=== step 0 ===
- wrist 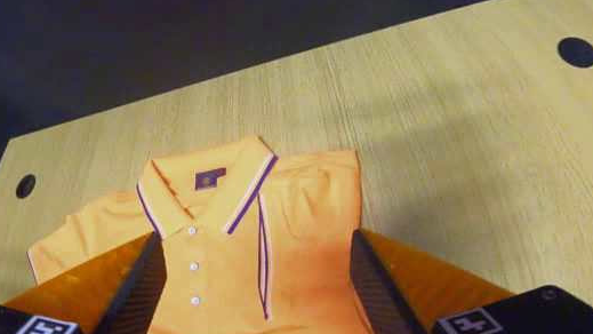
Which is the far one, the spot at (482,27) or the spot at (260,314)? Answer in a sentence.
Depth comparison of the spot at (482,27) and the spot at (260,314): the farther is the spot at (482,27).
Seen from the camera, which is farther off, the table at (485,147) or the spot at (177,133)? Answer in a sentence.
Of the table at (485,147) and the spot at (177,133), the one with the larger depth is the spot at (177,133).
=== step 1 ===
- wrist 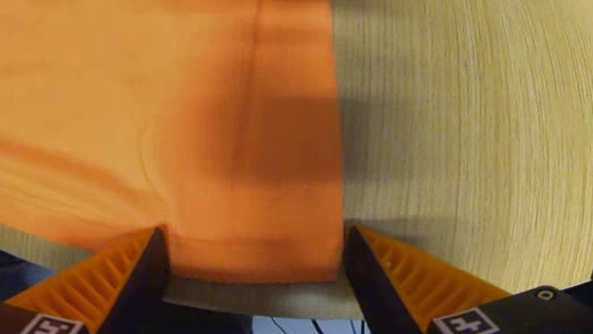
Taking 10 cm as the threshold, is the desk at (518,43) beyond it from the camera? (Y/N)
Y
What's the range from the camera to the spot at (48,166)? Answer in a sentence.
From the viewpoint of this photo, the spot at (48,166) is 13.6 cm away.
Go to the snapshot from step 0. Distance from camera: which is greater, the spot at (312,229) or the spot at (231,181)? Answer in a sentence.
In terms of distance to the camera, between the spot at (312,229) and the spot at (231,181) the larger belongs to the spot at (231,181).
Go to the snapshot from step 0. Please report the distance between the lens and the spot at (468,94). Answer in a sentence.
The camera is separated from the spot at (468,94) by 36.2 cm.
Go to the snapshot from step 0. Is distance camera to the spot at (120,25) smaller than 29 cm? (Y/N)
N
